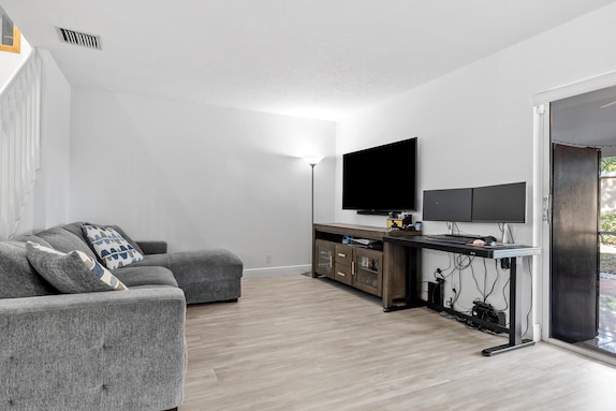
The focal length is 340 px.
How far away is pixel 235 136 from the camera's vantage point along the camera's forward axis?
15.1ft

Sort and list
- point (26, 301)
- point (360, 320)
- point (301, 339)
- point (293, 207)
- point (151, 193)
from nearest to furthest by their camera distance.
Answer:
point (26, 301)
point (301, 339)
point (360, 320)
point (151, 193)
point (293, 207)

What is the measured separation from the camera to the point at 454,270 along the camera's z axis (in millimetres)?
3295

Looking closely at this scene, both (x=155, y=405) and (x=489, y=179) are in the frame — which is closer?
(x=155, y=405)

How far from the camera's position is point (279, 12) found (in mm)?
2319

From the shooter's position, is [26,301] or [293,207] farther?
[293,207]

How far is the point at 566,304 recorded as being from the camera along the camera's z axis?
8.77 ft

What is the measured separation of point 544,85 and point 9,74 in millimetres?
4716

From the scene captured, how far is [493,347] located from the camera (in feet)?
8.08

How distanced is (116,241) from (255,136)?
2.25 meters

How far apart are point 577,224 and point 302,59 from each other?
2.63 metres

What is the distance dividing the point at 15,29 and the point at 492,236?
4909 millimetres

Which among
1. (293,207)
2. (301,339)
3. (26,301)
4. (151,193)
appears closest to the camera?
(26,301)

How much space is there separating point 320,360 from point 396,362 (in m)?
0.49

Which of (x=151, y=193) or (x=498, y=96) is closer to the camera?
(x=498, y=96)

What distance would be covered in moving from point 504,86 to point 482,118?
30 cm

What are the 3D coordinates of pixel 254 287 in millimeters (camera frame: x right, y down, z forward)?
(-643, 982, 4123)

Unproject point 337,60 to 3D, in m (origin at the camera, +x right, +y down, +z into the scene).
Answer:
(0.27, -1.31, 3.11)

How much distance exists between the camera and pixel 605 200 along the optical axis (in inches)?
107

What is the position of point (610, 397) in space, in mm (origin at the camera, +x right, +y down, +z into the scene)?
(1593, 1014, 1848)

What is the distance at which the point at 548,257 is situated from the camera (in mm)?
2612

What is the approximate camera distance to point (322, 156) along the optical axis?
5.06 m

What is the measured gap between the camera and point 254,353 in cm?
230
